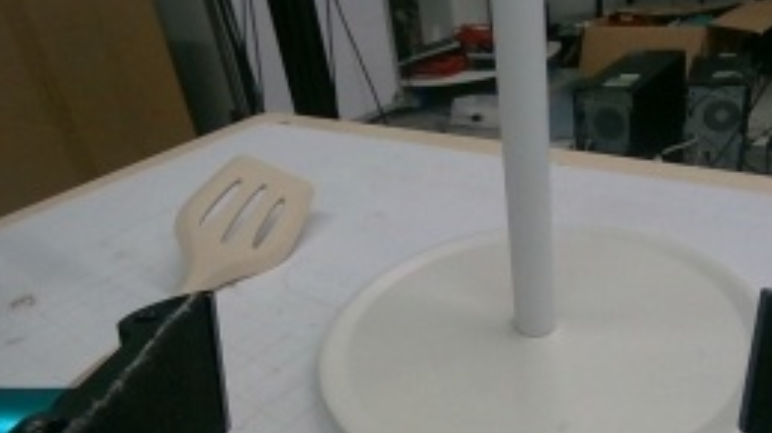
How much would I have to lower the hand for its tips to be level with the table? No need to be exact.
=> 12 centimetres.
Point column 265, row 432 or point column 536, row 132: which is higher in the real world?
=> Point column 536, row 132.
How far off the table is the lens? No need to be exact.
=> 19 centimetres.
